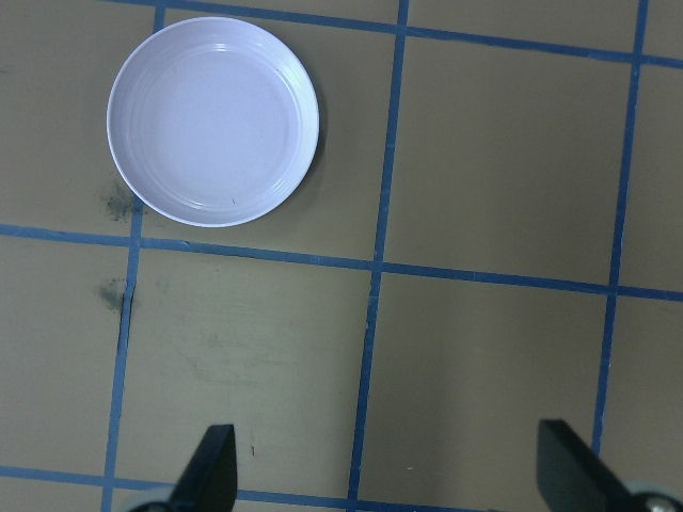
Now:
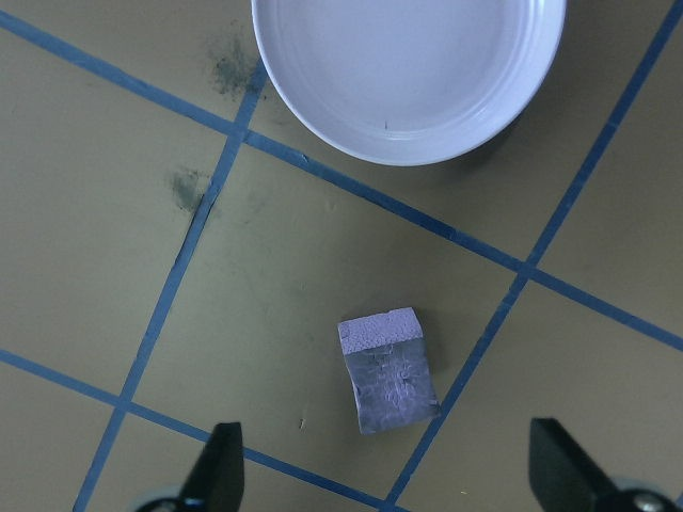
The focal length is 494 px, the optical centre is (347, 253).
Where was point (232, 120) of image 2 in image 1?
[128, 235]
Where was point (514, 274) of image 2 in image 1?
[370, 272]
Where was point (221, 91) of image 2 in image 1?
[115, 219]
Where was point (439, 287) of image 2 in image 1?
[317, 302]
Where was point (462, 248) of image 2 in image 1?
[322, 266]
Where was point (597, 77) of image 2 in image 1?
[365, 120]
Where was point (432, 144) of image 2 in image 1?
[267, 201]
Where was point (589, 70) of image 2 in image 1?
[358, 118]
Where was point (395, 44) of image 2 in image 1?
[220, 148]
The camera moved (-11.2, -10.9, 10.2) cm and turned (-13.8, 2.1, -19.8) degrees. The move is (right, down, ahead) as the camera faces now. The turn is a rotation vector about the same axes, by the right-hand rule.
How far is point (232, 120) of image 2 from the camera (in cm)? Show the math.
Match in image 1: (128, 235)
Lens distortion: small
With the camera's turn undone = (128, 235) rotated by (13.8, -2.1, 19.8) degrees = (135, 30)
Shift in x = 135 − 232 = -97 px
Pixels from centre = 135 − 347 = -212 px
Depth = (focal length × move right − pixels from centre × move ahead) ÷ shift = (494 × (-11.2) − (-212) × 10.2) ÷ (-97) = (-5532.8 − (-2162.4)) ÷ (-97) = -3370.4 ÷ (-97) = 34.7 cm
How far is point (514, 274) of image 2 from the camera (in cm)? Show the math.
Match in image 1: (370, 272)
Lens distortion: small
With the camera's turn undone = (370, 272) rotated by (13.8, -2.1, 19.8) degrees = (365, 158)
Shift in x = 365 − 514 = -149 px
Pixels from centre = 365 − 347 = 18 px
Depth = (focal length × move right − pixels from centre × move ahead) ÷ shift = (494 × (-11.2) − 18 × 10.2) ÷ (-149) = (-5532.8 − 183.6) ÷ (-149) = -5716.4 ÷ (-149) = 38.4 cm
